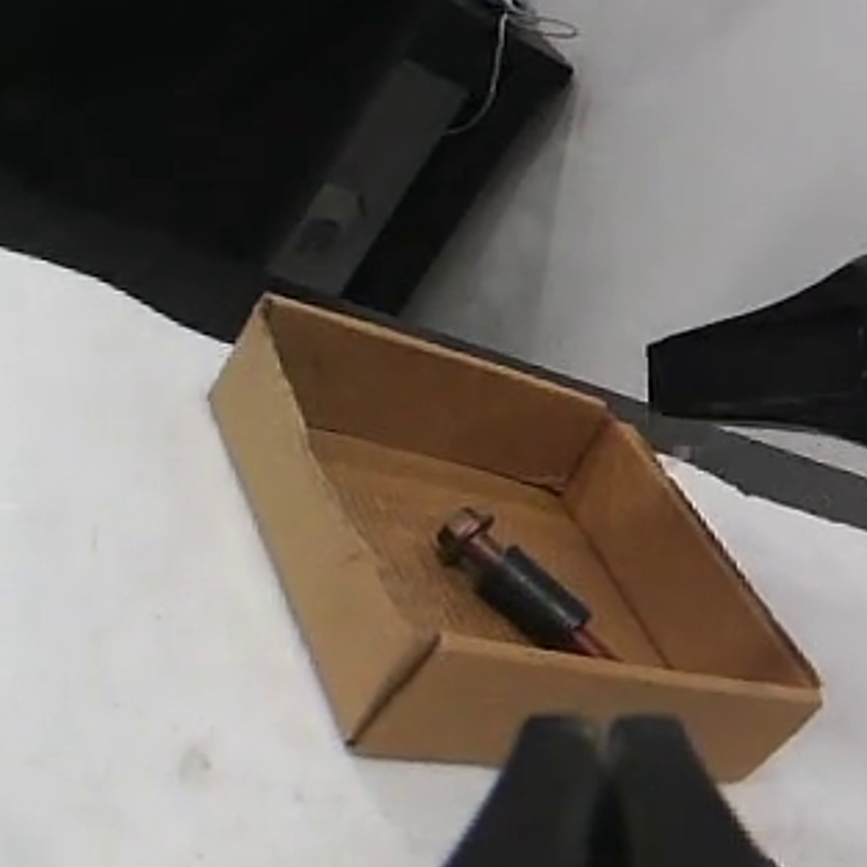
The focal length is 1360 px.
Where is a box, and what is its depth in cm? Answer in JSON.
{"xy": [355, 574], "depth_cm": 34.2}
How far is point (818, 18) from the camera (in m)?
1.248
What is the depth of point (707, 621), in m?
0.460
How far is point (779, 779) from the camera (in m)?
0.450
